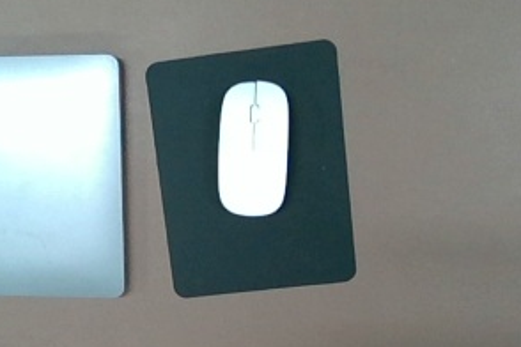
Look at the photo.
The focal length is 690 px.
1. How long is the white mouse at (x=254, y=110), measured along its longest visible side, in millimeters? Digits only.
114
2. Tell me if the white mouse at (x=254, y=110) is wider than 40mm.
yes
